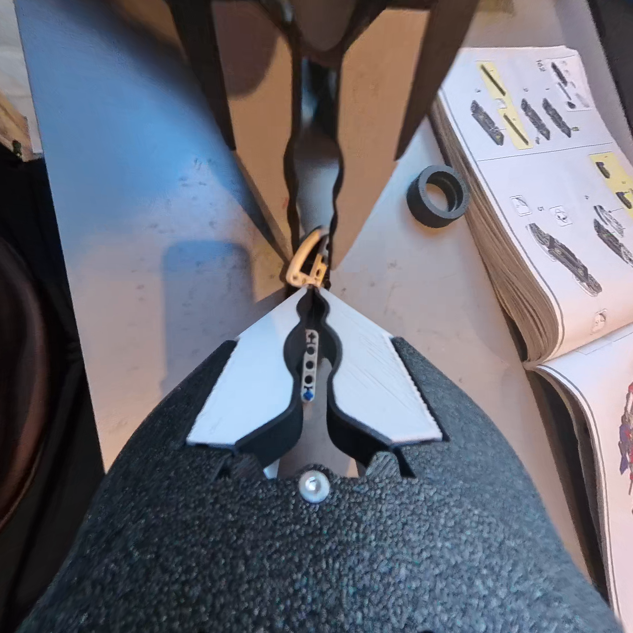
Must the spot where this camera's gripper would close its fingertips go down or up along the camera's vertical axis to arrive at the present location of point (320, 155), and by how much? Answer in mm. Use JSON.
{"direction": "up", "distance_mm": 97}

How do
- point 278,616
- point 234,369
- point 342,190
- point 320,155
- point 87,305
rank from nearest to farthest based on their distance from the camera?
1. point 278,616
2. point 234,369
3. point 342,190
4. point 87,305
5. point 320,155

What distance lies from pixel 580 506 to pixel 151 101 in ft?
1.302

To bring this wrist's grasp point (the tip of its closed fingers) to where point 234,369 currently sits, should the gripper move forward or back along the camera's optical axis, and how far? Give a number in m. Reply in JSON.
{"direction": "back", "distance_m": 0.070}

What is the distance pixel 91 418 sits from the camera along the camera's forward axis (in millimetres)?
211

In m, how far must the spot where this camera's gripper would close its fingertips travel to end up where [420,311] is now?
0.081

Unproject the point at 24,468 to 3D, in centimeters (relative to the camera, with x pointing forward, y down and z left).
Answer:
(17.8, 10.2, 19.6)

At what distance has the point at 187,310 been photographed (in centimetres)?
14.8

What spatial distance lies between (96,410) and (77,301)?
0.184ft

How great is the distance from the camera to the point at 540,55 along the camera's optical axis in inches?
9.71

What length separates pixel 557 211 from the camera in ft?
0.656

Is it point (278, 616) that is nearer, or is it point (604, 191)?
point (278, 616)

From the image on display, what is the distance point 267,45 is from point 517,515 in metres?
0.144

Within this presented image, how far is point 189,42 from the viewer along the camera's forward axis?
89mm

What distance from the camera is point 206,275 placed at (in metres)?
0.154

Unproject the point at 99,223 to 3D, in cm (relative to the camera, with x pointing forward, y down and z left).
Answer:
(14.4, -5.0, 11.7)

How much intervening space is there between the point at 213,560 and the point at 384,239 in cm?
18.3

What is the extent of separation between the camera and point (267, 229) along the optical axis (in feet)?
0.546

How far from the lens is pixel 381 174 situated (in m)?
0.112

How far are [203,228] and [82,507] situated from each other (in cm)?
22.1

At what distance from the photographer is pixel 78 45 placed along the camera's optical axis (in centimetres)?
15.3

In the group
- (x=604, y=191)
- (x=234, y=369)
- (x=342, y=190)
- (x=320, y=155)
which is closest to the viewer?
(x=234, y=369)

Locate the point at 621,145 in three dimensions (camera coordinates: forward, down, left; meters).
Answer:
(0.266, -0.171, -0.305)

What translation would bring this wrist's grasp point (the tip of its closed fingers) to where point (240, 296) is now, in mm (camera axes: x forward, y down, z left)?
(4, 2, 44)

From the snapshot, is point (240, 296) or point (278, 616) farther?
point (240, 296)

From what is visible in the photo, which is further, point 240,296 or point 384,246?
point 384,246

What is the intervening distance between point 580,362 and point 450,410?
0.191m
